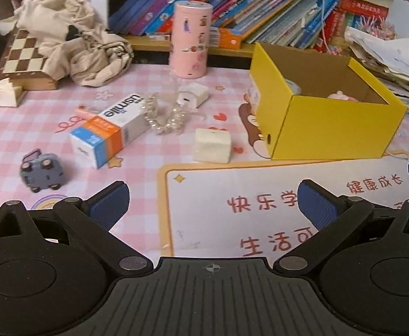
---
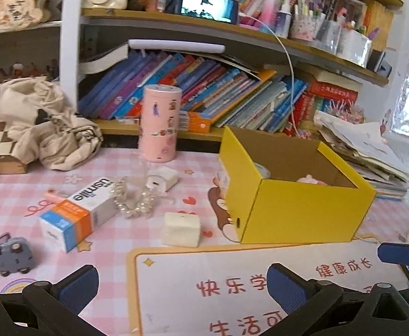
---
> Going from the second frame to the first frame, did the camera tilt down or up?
Down
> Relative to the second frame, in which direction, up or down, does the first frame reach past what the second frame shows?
Down
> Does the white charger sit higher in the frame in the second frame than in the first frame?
No
